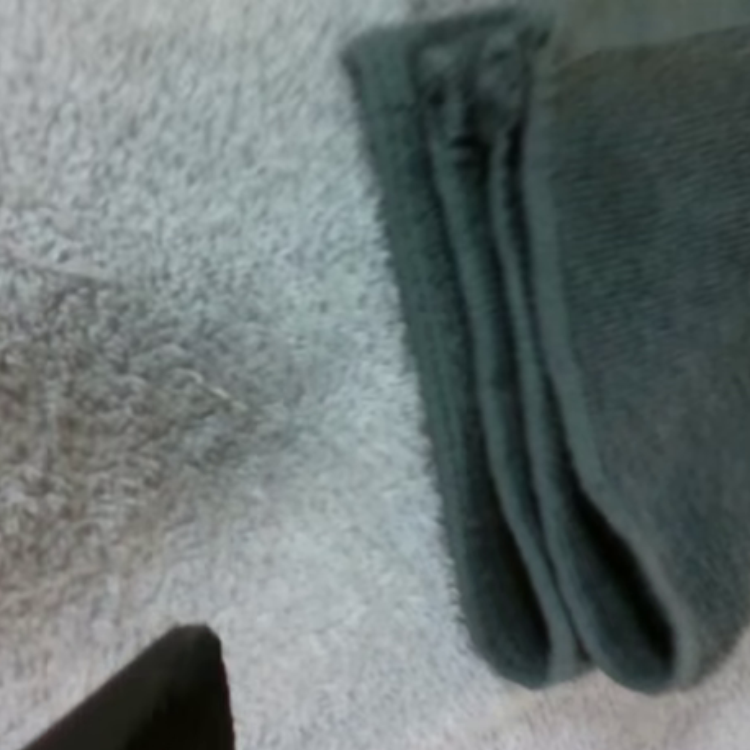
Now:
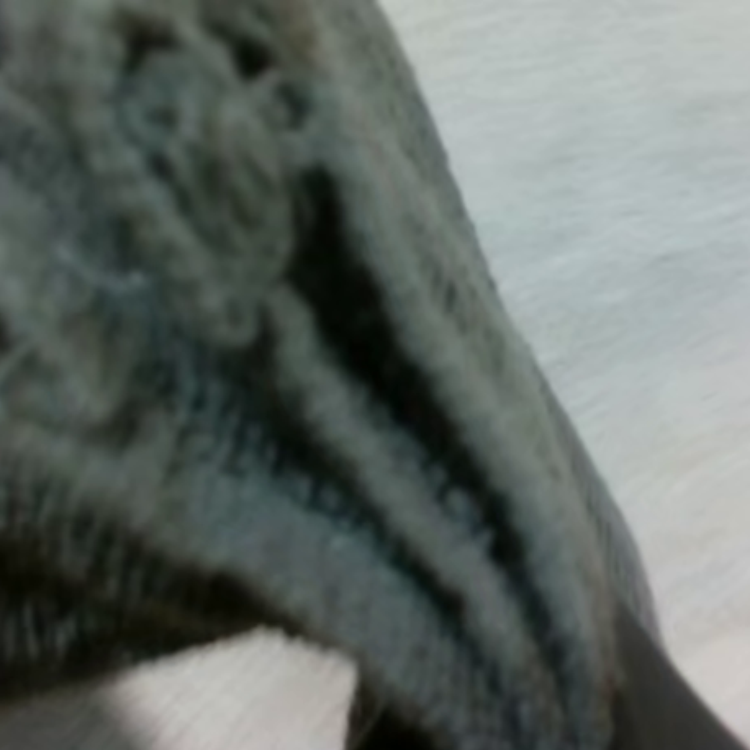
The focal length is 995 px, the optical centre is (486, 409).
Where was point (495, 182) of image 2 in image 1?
out of view
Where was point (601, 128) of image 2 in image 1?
out of view
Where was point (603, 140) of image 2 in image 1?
out of view
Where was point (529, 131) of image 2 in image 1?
out of view
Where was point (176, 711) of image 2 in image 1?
out of view
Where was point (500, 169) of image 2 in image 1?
out of view
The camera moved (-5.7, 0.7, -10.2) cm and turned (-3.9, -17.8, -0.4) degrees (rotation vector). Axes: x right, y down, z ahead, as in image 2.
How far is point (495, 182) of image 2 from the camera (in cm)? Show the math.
In image 1: out of view, so can't triangulate
Depth ≈ 23.3 cm
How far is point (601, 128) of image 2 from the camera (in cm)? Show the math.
In image 1: out of view, so can't triangulate
Depth ≈ 24.3 cm
